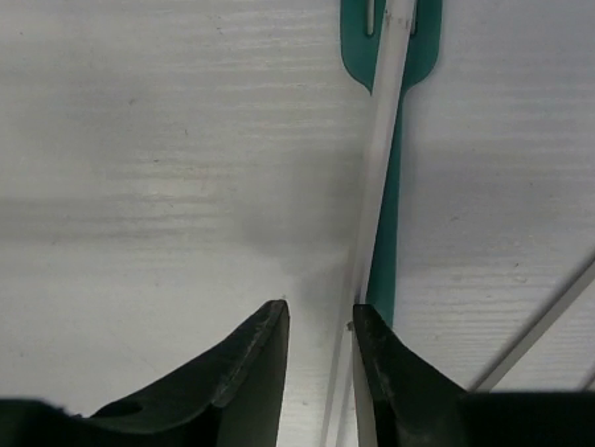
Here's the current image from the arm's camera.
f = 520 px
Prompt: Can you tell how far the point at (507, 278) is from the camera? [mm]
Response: The camera sees the point at (507, 278) at a depth of 149 millimetres.

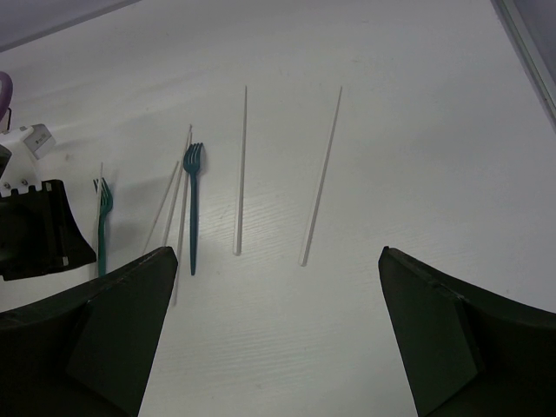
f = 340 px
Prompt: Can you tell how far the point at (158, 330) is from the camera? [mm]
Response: The camera sees the point at (158, 330) at a depth of 130 millimetres.

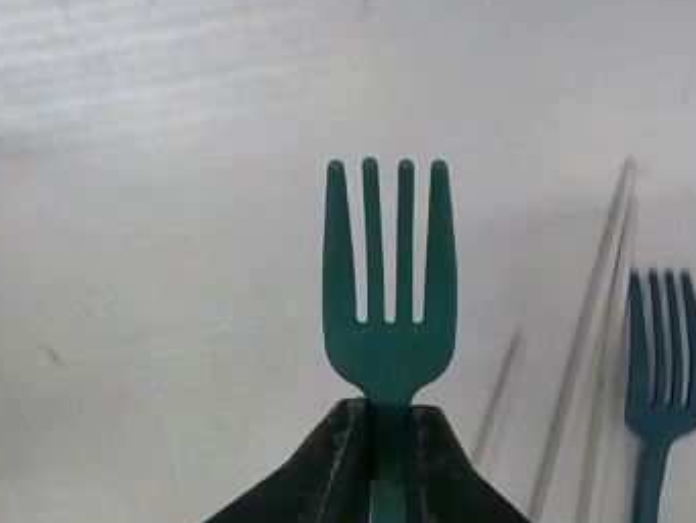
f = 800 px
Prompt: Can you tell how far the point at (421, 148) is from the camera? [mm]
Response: The camera sees the point at (421, 148) at a depth of 214 millimetres.

